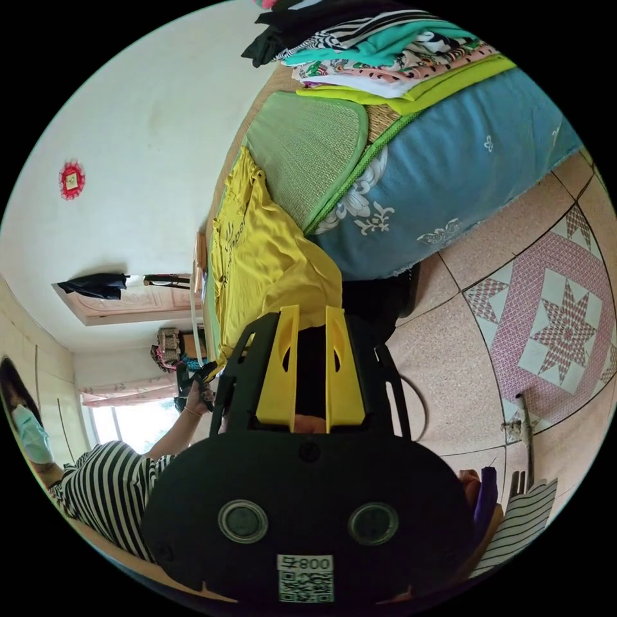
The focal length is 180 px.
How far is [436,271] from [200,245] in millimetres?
1613

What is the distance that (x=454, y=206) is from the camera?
205 millimetres

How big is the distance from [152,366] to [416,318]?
424.6 cm

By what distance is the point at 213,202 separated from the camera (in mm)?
1085

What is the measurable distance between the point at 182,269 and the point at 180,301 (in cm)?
92.1

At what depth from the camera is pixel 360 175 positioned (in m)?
0.19

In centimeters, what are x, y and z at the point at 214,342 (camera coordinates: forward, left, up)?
(101.9, 59.3, -18.2)

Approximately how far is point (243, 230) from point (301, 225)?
0.31 metres

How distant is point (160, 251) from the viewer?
133.5cm

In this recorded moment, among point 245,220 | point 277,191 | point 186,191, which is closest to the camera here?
point 277,191

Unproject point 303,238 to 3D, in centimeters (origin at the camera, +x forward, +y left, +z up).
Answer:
(26.4, 1.1, 11.5)

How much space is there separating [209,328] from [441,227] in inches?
55.37

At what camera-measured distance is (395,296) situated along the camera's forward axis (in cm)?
51.2

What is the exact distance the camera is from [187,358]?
8.838 ft

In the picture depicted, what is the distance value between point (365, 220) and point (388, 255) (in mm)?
121

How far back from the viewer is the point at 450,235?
293 mm

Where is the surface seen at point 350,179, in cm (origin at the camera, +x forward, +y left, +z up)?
(19.8, -5.2, 17.6)

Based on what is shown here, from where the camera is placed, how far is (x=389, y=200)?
0.686 ft

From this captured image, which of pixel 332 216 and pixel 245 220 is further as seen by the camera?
pixel 245 220

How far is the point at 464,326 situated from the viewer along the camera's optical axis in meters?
0.54

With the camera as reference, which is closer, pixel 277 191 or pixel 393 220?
pixel 393 220

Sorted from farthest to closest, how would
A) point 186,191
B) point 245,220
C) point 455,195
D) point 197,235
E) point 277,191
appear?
point 197,235 → point 186,191 → point 245,220 → point 277,191 → point 455,195

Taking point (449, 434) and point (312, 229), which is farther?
point (449, 434)
